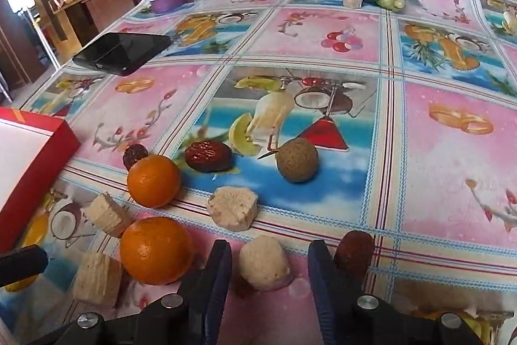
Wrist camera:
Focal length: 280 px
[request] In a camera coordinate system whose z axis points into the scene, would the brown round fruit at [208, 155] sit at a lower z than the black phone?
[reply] Yes
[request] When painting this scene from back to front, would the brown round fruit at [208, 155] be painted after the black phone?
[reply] Yes
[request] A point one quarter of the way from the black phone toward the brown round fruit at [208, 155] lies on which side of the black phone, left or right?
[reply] Right
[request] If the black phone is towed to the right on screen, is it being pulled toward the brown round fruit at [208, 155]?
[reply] Yes
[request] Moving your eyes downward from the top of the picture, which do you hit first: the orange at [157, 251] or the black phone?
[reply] The black phone
